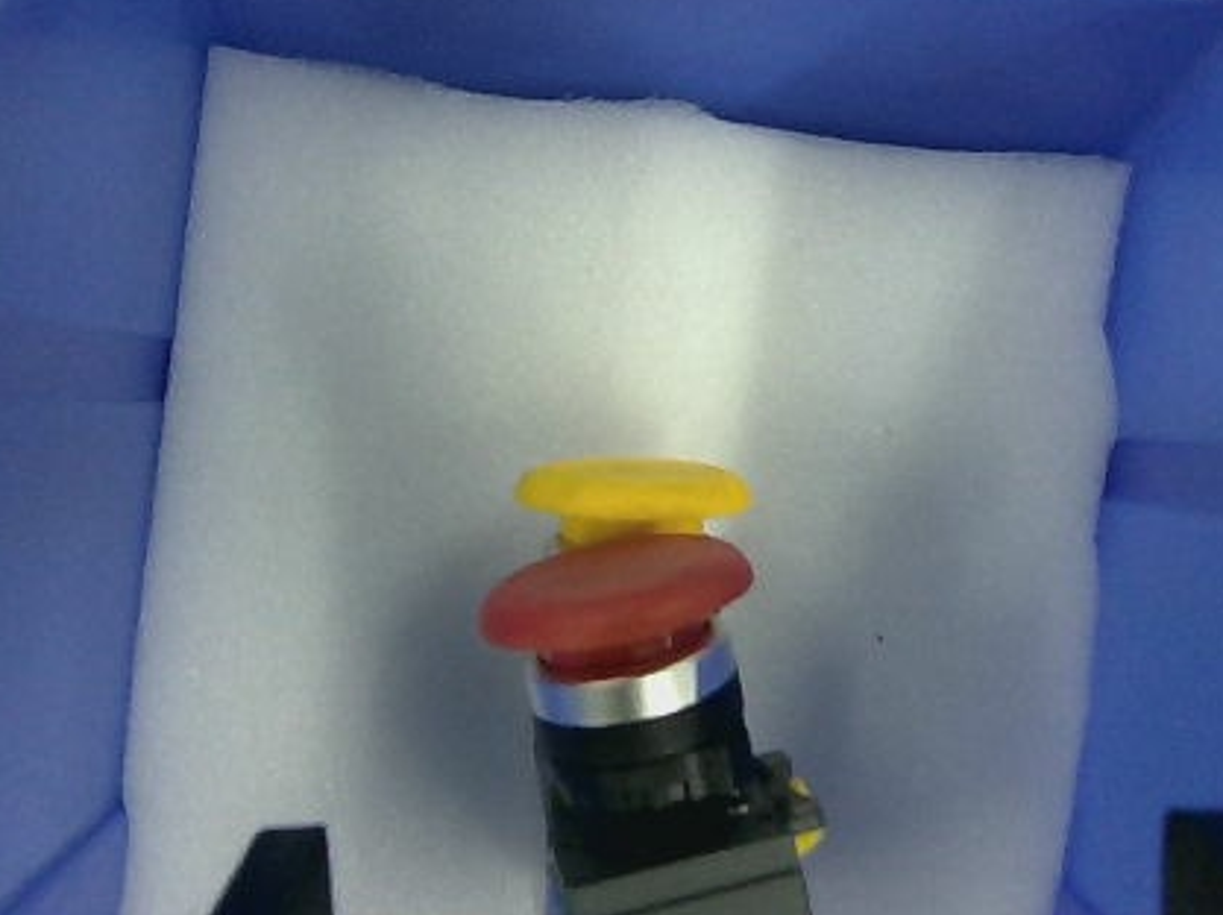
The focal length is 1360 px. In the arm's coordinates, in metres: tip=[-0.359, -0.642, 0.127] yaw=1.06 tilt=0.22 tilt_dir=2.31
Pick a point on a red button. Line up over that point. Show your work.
Red button: at (620, 605)
Spot straight below the gripper: (706, 788)
Offset right in the picture ≈ -0.012 m
Offset up in the picture ≈ 0.025 m
Picture right, in the arm's axes = (cos(yaw), sin(yaw)) = (cos(1.06), sin(1.06)) = (0.489, 0.872)
Picture up, in the arm's axes = (-sin(yaw), cos(yaw)) = (-0.872, 0.489)
Move = offset right × picture right + offset up × picture up = -0.012 × (0.489, 0.872) + 0.025 × (-0.872, 0.489) = (-0.028, 0.002) m
Goal = tip + move = (-0.359, -0.642) + (-0.028, 0.002) = (-0.387, -0.640) m
Distance to move = √((-0.028)² + 0.002²) = 0.028 m
Lined up before moving (within 0.02 m)? 0.028 ≥ 0.02, so no
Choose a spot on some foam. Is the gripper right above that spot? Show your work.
Foam: at (444, 288)
Spot straight below the gripper: (706, 788)
Offset right in the picture ≈ -0.040 m
Offset up in the picture ≈ 0.078 m
Picture right, in the arm's axes = (cos(yaw), sin(yaw)) = (cos(1.06), sin(1.06)) = (0.489, 0.872)
Picture up, in the arm's axes = (-sin(yaw), cos(yaw)) = (-0.872, 0.489)
Move = offset right × picture right + offset up × picture up = -0.040 × (0.489, 0.872) + 0.078 × (-0.872, 0.489) = (-0.088, 0.003) m
Goal = tip + move = (-0.359, -0.642) + (-0.088, 0.003) = (-0.447, -0.639) m
Distance to move = √((-0.088)² + 0.003²) = 0.088 m
Lined up (within 0.02 m)? 0.088 ≥ 0.02, so no
